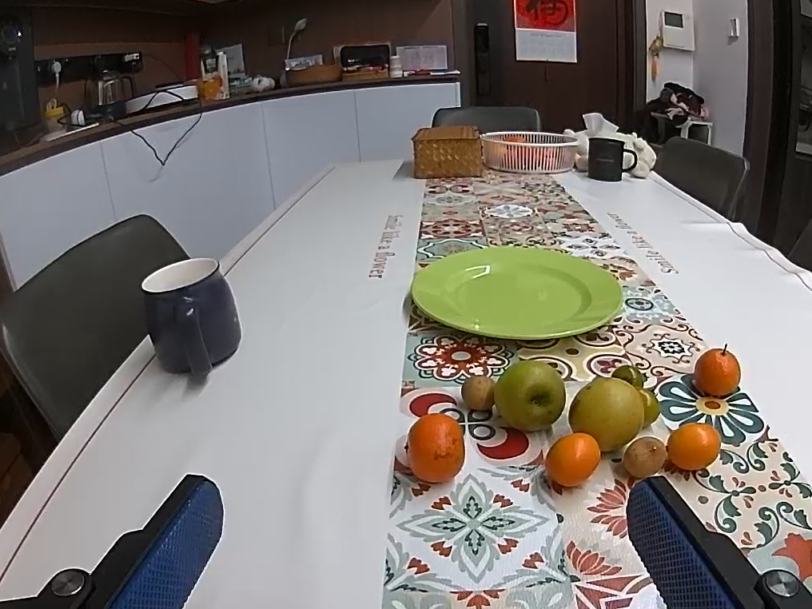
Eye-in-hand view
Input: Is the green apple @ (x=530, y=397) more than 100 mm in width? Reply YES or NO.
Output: NO.
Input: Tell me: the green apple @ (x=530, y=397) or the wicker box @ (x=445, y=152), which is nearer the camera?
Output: The green apple.
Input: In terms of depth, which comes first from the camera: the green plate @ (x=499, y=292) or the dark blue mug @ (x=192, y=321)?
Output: The dark blue mug.
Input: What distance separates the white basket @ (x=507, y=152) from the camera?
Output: Around 1100 mm.
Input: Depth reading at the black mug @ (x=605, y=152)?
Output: Around 1014 mm.
